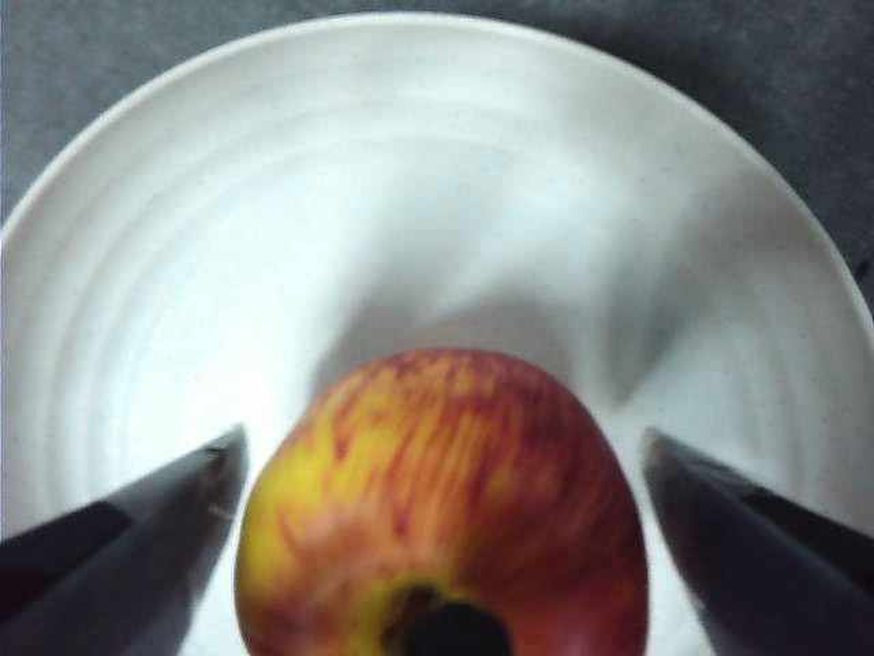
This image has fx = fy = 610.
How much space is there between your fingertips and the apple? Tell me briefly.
Roughly 5.0 cm.
